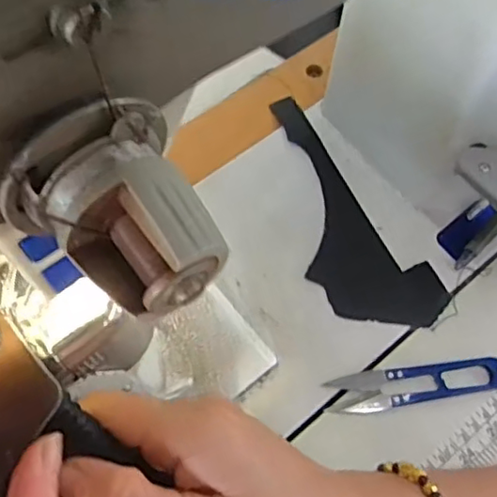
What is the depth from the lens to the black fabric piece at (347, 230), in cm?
44.4
